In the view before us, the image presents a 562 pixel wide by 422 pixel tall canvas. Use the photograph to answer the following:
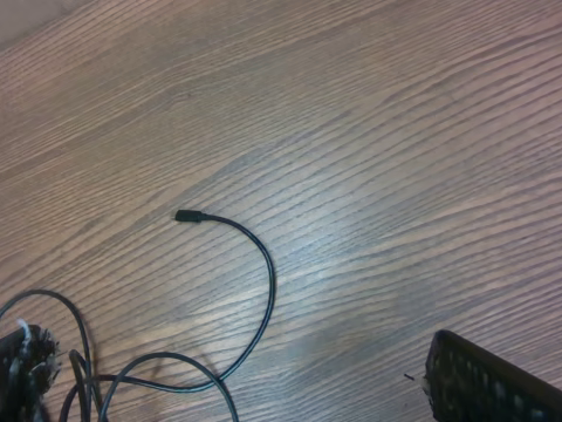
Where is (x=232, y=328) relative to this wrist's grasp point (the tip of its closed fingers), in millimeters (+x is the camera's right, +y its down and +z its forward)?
(-33, 68, 233)

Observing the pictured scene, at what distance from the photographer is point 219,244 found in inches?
13.56

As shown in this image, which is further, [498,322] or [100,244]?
[100,244]

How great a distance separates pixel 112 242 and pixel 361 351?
24.5 centimetres

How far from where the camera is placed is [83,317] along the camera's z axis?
34.0 cm

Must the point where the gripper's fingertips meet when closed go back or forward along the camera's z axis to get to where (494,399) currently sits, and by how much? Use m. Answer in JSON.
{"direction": "back", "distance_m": 0.019}

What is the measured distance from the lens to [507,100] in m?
0.351

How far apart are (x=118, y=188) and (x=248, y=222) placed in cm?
13.7

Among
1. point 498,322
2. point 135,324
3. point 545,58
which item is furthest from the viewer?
point 545,58

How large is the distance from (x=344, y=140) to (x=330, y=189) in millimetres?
49

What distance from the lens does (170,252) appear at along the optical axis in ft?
1.136

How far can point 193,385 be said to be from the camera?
0.320m

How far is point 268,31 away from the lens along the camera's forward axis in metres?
0.388

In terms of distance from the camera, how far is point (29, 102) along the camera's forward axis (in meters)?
0.397

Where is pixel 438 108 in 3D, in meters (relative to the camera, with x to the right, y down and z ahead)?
(0.140, -0.092, 0.355)

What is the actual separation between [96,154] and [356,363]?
1.037ft

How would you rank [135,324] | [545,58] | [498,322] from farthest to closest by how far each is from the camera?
[545,58] → [135,324] → [498,322]

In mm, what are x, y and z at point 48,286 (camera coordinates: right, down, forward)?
(-227, 74, 349)

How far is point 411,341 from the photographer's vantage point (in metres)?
0.315

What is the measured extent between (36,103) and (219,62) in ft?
0.690

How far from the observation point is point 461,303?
31.8cm

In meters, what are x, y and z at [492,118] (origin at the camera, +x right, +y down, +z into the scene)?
(0.184, -0.080, 0.349)

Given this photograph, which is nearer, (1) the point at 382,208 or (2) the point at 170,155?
(1) the point at 382,208

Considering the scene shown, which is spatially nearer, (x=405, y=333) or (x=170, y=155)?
(x=405, y=333)

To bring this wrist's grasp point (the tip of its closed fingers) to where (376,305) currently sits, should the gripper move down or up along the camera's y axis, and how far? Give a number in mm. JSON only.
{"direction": "down", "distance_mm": 43}

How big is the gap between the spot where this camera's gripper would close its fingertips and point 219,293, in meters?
0.248

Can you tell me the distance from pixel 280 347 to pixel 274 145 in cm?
18.1
